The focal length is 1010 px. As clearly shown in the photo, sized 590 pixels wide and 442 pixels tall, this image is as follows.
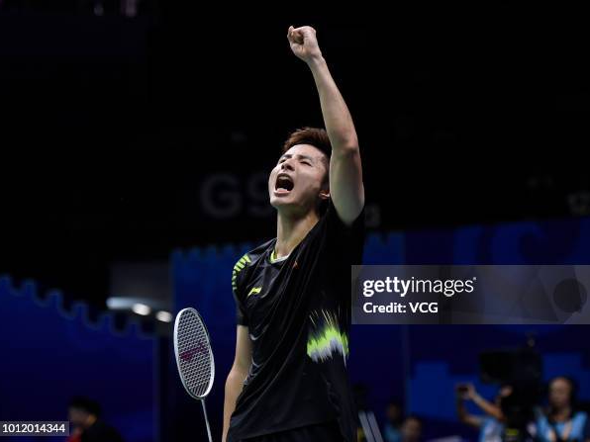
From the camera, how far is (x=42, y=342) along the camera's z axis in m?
9.52

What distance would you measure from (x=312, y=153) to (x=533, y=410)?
4050 millimetres

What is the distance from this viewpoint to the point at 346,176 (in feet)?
7.95

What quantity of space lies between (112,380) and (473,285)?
3503 mm

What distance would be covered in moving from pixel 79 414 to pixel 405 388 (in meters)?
3.36

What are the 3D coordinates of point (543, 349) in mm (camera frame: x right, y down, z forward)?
(2147, 1110, 8707)

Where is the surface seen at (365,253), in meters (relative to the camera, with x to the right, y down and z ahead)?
(0.66, 0.31, 9.48)

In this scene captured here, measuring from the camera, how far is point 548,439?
6286 mm

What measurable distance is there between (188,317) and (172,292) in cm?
676

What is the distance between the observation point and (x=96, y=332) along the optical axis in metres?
9.62

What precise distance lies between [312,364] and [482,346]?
22.1 feet

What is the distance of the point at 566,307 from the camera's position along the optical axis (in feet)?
27.7

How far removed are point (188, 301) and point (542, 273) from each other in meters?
3.45

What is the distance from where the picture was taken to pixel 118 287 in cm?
1128

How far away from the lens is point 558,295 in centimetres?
838

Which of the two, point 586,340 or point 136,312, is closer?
point 586,340

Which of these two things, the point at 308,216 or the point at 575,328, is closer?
the point at 308,216

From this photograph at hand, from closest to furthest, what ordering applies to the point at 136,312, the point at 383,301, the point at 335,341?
the point at 335,341
the point at 383,301
the point at 136,312

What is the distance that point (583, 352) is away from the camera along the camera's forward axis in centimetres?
858

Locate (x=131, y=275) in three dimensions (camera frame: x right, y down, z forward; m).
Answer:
(-1.83, 0.61, 11.29)

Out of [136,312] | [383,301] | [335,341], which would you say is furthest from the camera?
[136,312]

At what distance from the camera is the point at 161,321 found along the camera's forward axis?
11.6 m
